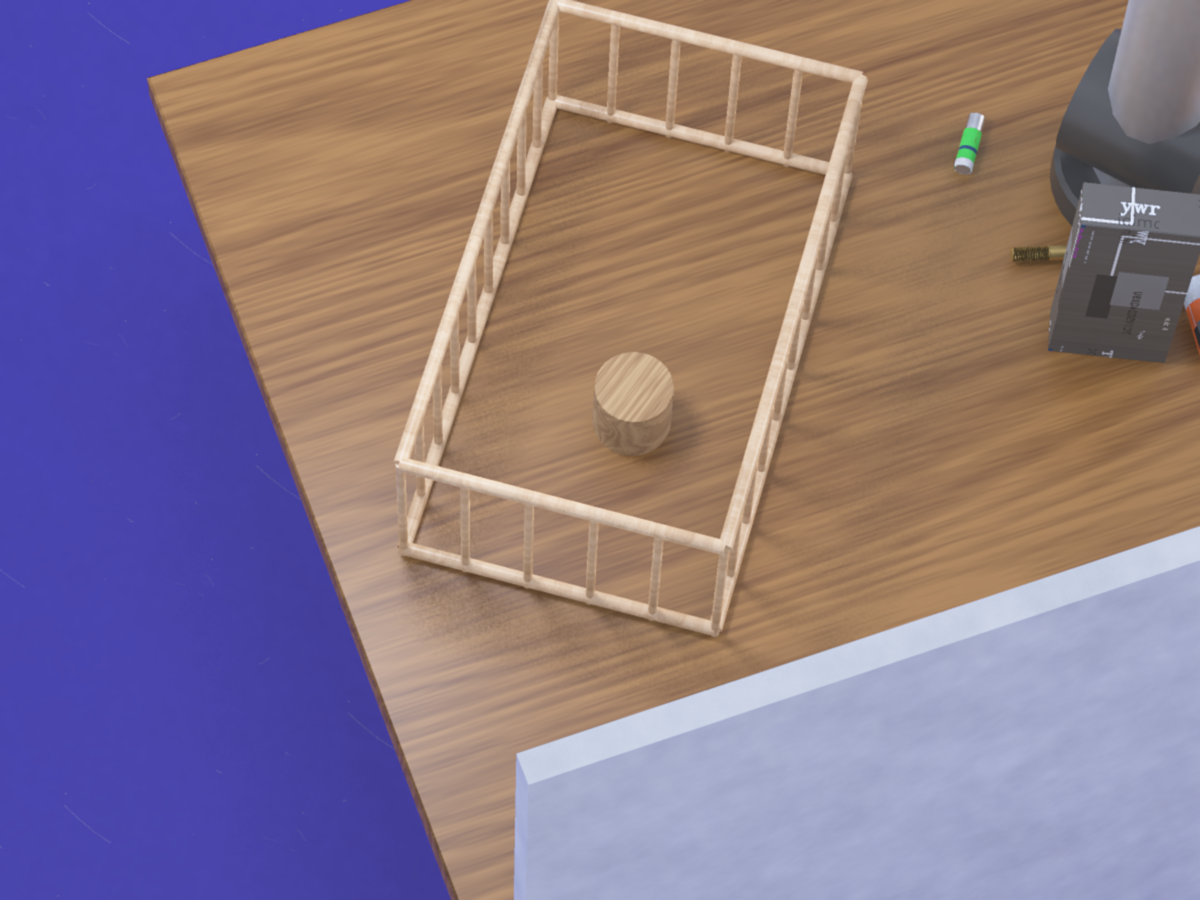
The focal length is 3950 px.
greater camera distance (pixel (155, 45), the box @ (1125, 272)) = pixel (155, 45)
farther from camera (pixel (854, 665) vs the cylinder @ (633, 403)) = the cylinder @ (633, 403)
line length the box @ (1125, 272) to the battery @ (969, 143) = 0.24 meters
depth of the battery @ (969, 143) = 3.11 meters
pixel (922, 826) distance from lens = 2.53 meters
